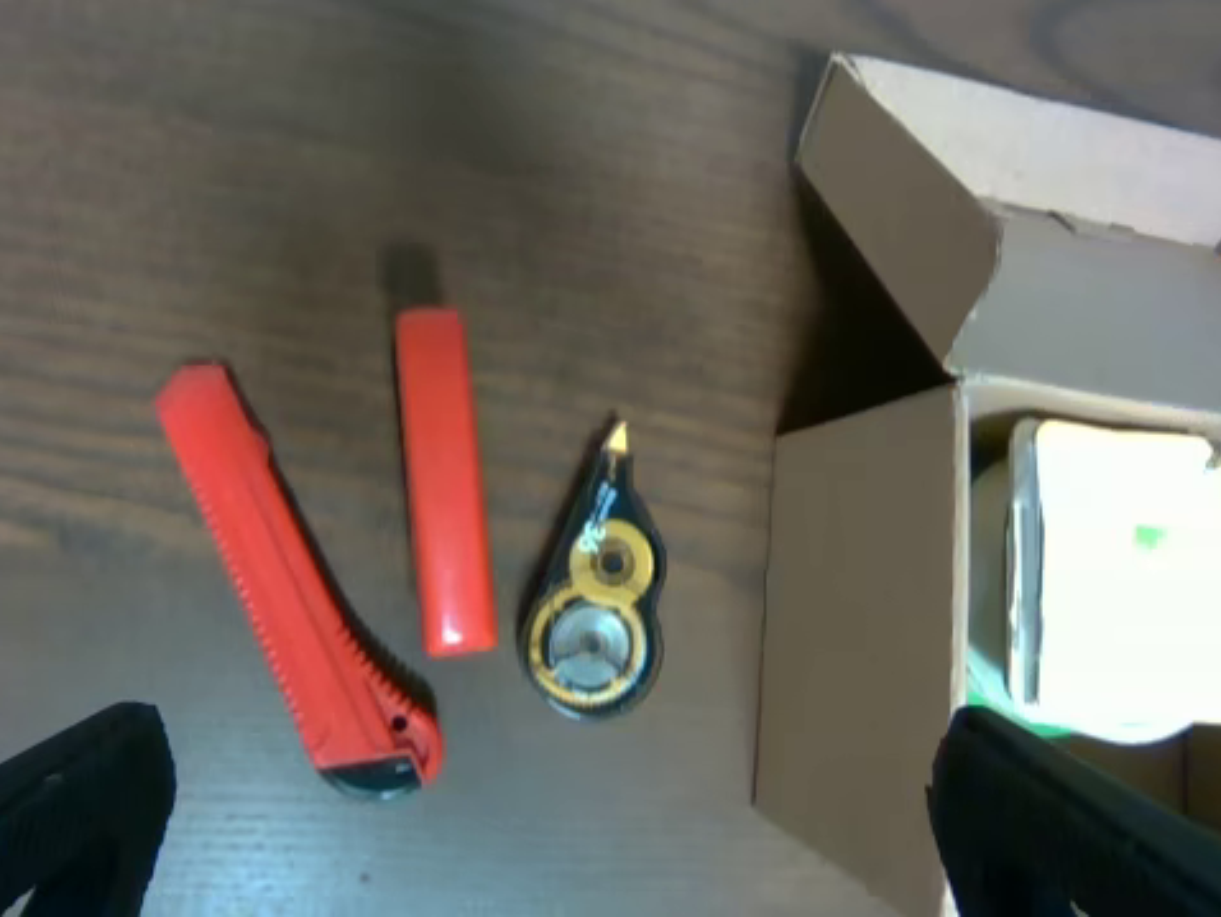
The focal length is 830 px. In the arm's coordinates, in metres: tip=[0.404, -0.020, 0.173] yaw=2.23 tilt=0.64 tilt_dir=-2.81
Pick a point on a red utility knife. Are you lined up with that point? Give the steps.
Red utility knife: pixel (371, 736)
Going straight down, the gripper lands at: (417, 644)
Error right in the image ≈ -0.012 m
Error up in the image ≈ -0.029 m
Image right, in the arm's axes = (cos(yaw), sin(yaw)) = (cos(2.23), sin(2.23)) = (-0.612, 0.790)
Image up, in the arm's axes = (-sin(yaw), cos(yaw)) = (-0.790, -0.612)
Move = error right · image right + error up · image up = -0.012 · (-0.612, 0.790) + (-0.029) · (-0.790, -0.612) = (0.030, 0.008) m
New position = tip + move = (0.404, -0.020) + (0.030, 0.008) = (0.434, -0.012) m
Distance to move = √(0.030² + 0.008²) = 0.031 m
Lined up (within 0.02 m)? 0.031 ≥ 0.02, so no
